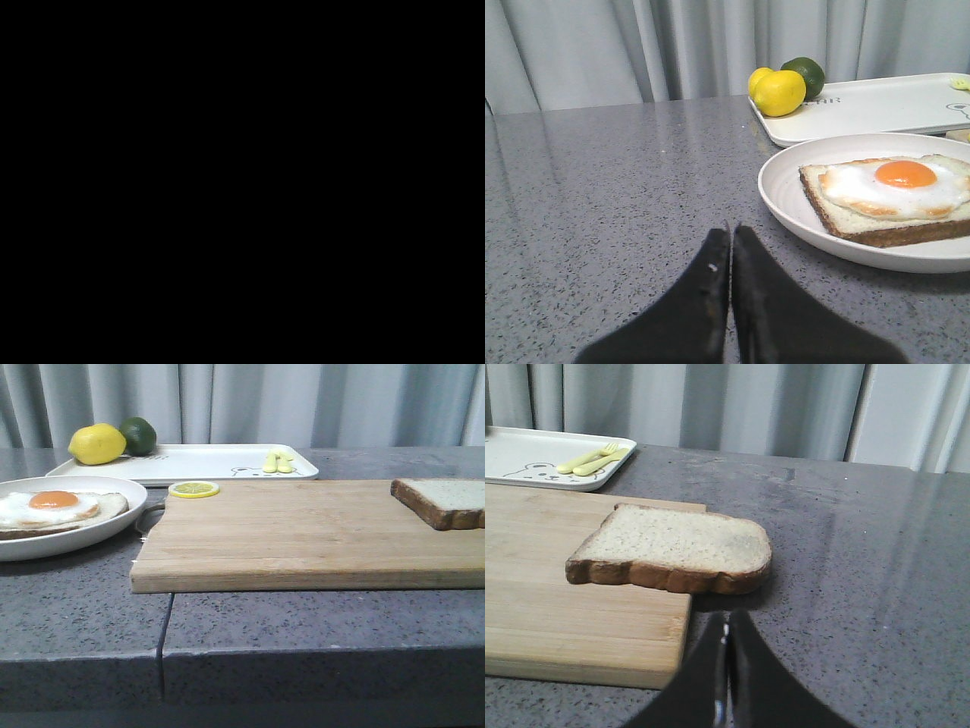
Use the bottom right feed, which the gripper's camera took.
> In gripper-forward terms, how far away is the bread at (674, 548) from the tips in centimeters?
15.7 centimetres
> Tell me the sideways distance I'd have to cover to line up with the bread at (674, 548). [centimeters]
left 4.1 centimetres
